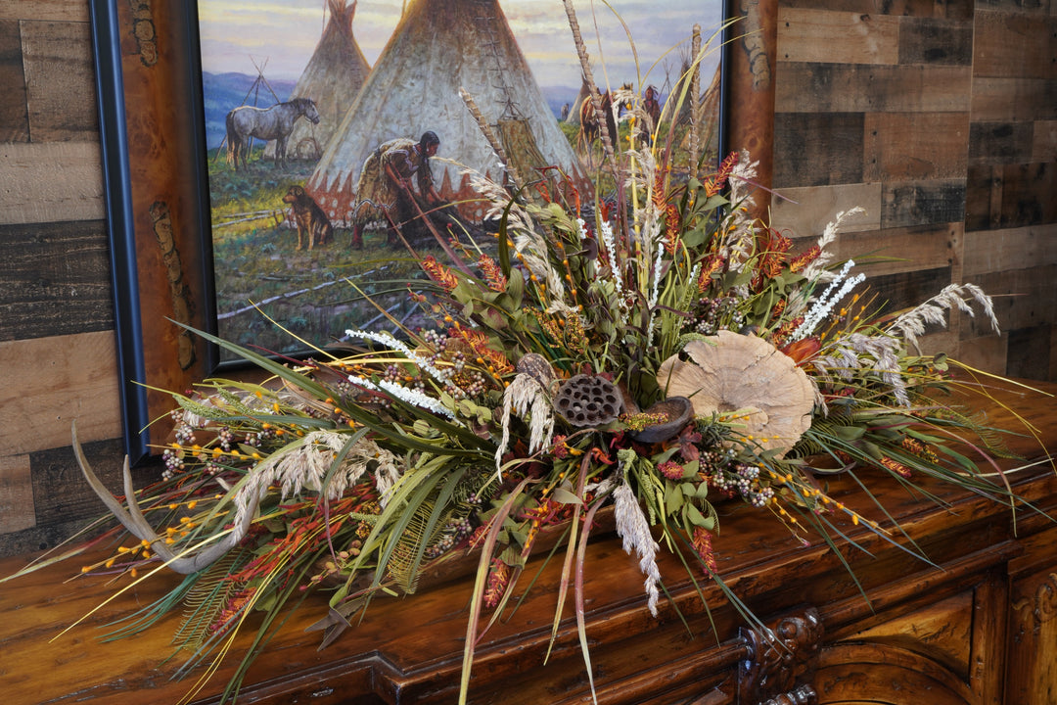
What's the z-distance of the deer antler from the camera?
6.2 ft
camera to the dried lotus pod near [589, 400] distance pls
6.8 ft
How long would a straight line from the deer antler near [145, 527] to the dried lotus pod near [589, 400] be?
2.1 ft
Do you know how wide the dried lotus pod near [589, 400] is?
0.3 ft
